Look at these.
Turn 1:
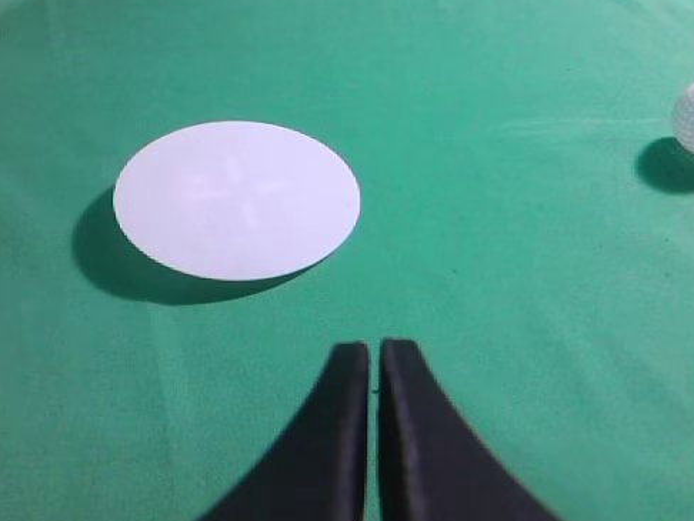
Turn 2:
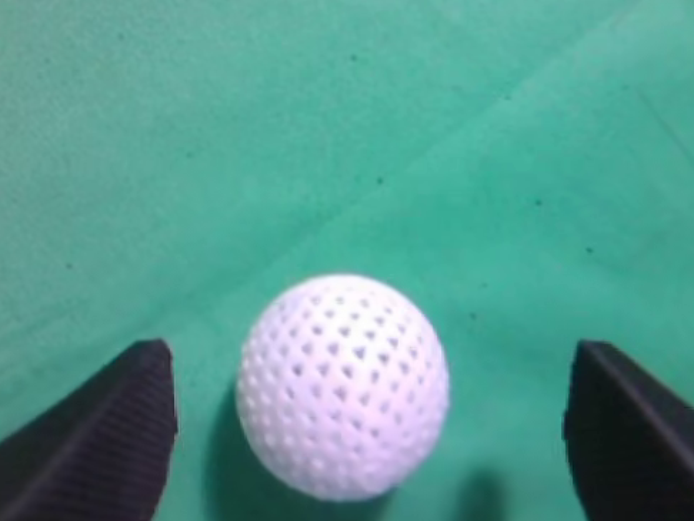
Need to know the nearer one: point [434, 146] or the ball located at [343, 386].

ball located at [343, 386]

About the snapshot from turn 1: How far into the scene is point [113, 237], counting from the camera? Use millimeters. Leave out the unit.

343

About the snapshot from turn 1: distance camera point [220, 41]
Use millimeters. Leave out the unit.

492

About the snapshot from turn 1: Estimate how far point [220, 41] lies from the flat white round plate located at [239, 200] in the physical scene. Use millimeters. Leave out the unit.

193

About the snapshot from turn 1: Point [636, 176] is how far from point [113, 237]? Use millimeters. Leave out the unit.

265

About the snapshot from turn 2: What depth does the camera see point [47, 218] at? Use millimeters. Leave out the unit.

156

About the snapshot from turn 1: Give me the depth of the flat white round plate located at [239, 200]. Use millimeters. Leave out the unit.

350

